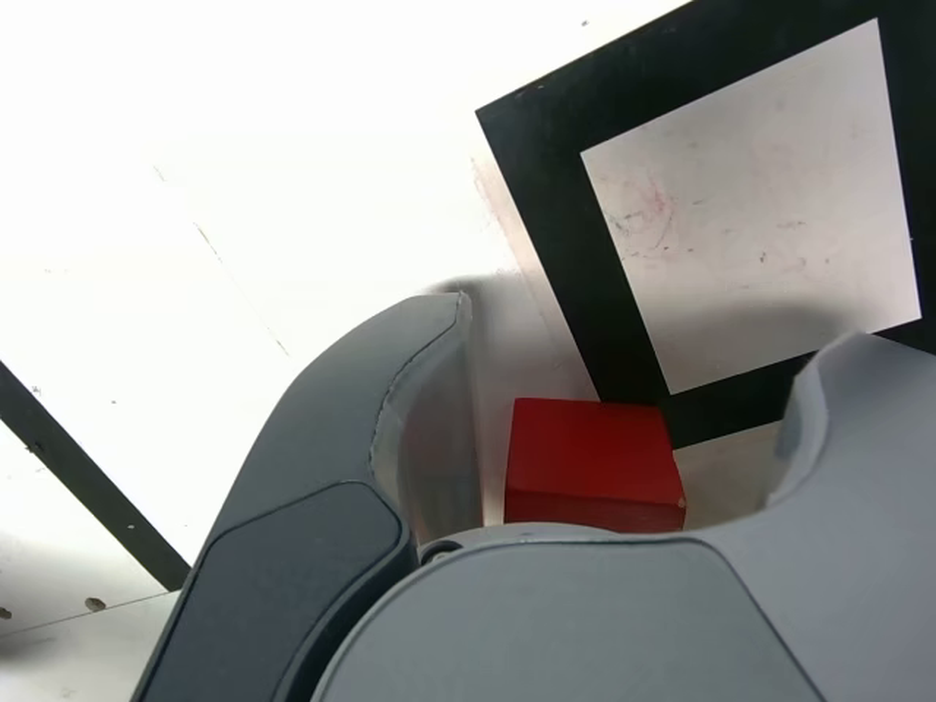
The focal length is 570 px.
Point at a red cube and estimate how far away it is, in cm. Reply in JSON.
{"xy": [594, 465], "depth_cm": 13.5}
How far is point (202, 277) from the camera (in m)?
0.158
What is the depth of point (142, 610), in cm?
23.7
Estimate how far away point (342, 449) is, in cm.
8.2
